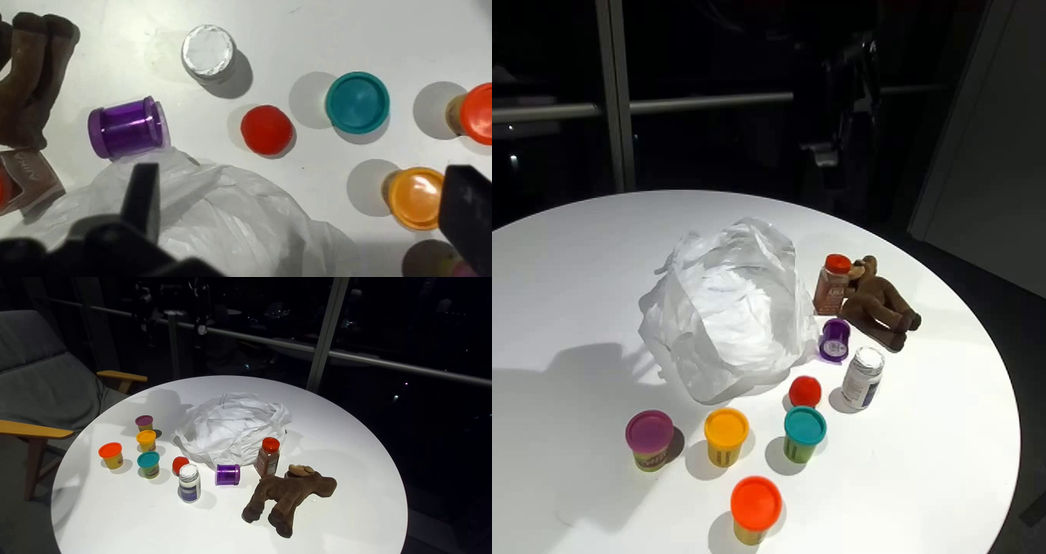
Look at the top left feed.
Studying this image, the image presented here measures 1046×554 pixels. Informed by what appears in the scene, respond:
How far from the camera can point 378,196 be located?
0.49 meters

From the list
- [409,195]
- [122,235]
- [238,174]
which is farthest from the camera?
[238,174]

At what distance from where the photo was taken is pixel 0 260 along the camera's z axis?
0.10 m

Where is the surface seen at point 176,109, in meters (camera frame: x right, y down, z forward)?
(-0.066, -0.027, 0.489)

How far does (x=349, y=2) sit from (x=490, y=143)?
170mm

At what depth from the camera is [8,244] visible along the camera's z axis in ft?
0.34

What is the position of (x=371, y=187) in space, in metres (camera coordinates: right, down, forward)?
(0.113, 0.044, 0.492)

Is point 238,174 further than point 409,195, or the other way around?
point 238,174

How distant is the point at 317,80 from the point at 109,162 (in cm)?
20.7

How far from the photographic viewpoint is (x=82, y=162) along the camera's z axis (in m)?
0.49

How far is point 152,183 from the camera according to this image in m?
0.14

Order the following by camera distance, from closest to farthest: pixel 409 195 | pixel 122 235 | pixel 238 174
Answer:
pixel 122 235 < pixel 409 195 < pixel 238 174

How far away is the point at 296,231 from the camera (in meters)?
0.46

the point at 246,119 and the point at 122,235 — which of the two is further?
the point at 246,119

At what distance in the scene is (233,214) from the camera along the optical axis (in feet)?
1.45

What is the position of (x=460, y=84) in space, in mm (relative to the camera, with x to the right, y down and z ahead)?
(191, -49, 489)

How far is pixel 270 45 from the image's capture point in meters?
0.49

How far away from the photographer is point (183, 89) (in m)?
0.49

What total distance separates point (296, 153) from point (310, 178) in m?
0.03

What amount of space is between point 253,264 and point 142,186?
35.4 centimetres

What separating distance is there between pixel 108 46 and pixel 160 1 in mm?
65

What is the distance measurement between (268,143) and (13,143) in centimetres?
22.6

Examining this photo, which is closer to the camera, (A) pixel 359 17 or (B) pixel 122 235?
(B) pixel 122 235
